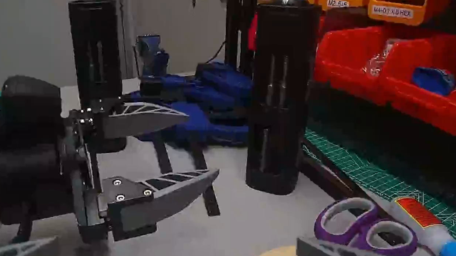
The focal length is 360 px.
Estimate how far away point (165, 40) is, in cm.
184.4
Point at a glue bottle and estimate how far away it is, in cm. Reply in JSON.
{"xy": [407, 211], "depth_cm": 31.8}
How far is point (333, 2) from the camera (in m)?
0.543
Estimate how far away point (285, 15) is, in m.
0.313
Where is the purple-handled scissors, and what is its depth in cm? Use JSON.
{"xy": [361, 221], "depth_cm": 28.2}
